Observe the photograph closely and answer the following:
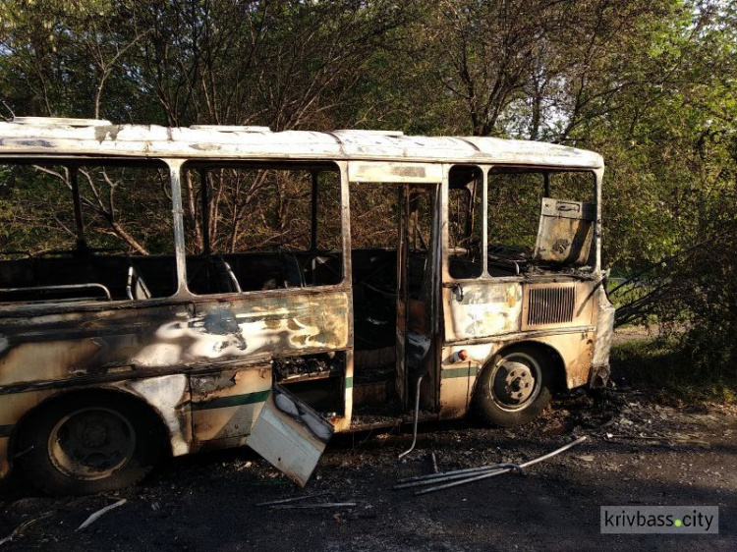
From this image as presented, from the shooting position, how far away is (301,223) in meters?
10.0

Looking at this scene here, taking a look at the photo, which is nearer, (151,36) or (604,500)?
(604,500)

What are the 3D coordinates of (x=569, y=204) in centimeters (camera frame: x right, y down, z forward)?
(192, -68, 514)

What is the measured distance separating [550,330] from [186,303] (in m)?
3.32

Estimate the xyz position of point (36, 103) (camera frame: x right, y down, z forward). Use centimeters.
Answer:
(-521, -271, 845)

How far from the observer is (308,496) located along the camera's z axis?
3920mm

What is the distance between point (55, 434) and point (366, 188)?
7014 millimetres

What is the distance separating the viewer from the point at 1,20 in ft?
23.6

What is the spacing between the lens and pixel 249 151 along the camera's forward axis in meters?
3.96

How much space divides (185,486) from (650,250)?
24.1ft

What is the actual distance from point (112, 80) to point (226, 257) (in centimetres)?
512

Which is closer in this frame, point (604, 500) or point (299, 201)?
point (604, 500)

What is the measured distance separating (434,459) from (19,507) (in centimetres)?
307

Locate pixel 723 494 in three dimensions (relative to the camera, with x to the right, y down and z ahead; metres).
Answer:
(2.68, 1.65, 4.06)

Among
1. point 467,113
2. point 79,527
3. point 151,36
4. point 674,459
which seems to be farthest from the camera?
point 467,113

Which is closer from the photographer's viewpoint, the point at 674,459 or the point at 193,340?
the point at 193,340

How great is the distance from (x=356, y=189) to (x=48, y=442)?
7.05 m

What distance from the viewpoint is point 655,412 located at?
5660 mm

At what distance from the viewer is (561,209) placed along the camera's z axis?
515 cm

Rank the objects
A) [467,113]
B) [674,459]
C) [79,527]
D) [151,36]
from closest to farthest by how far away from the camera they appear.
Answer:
[79,527], [674,459], [151,36], [467,113]

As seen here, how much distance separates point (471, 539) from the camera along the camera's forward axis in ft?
11.3

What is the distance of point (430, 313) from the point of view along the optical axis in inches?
188

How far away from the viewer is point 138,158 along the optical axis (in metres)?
3.83
